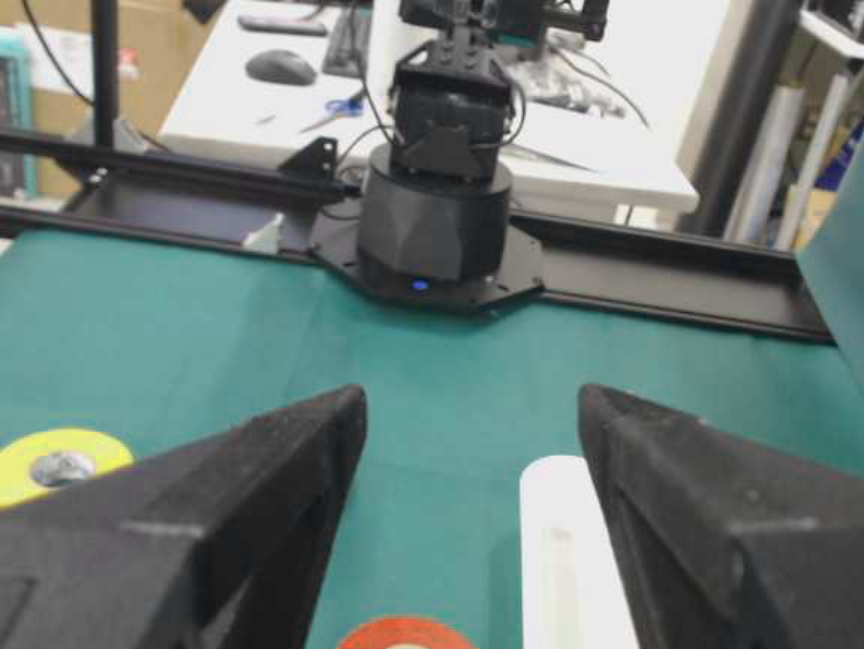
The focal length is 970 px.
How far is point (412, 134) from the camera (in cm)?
74.8
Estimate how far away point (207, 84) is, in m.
1.469
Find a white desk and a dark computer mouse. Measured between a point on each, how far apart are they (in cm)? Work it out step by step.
White desk: pixel (300, 107), depth ≈ 144.6 cm
Dark computer mouse: pixel (282, 65), depth ≈ 152.6 cm
Gap across the image ≈ 9.7 cm
Depth gap = 152.6 - 144.6 = 8.0 cm
Total distance = sqrt(gap across the image^2 + depth gap^2) = sqrt(9.7^2 + 8.0^2) = 12.6 cm
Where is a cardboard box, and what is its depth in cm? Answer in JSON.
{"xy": [147, 63], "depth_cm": 199.8}
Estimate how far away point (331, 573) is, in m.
0.092
